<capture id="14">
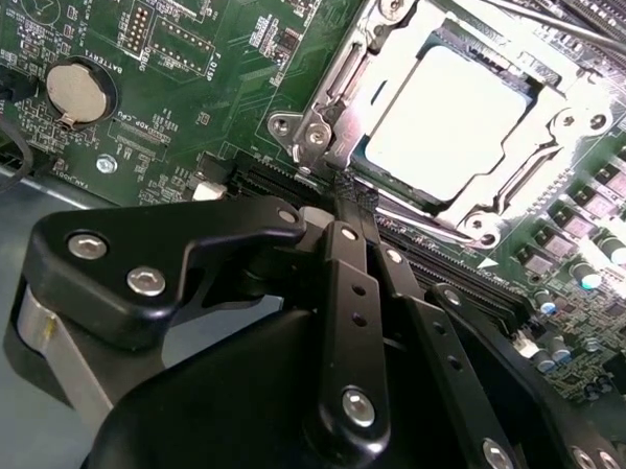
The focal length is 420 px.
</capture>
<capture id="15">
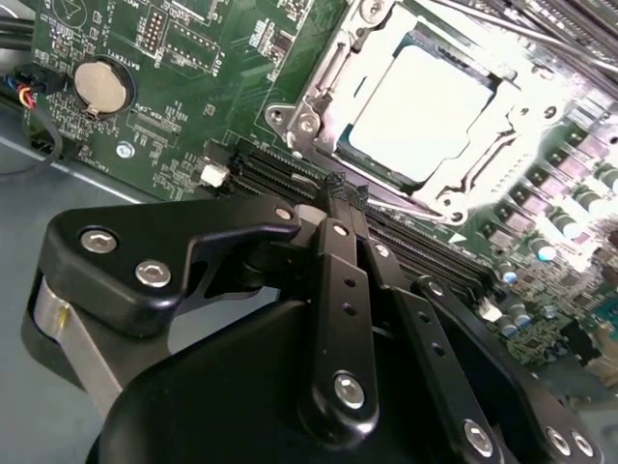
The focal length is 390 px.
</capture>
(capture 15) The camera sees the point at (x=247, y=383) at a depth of 6 centimetres.
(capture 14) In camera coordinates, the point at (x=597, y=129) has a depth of 14 centimetres.
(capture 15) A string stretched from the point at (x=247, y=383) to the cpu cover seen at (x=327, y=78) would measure 12 centimetres.
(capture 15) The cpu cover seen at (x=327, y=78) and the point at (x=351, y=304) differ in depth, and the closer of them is the point at (x=351, y=304).
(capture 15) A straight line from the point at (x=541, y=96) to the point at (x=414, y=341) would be 12 centimetres long.
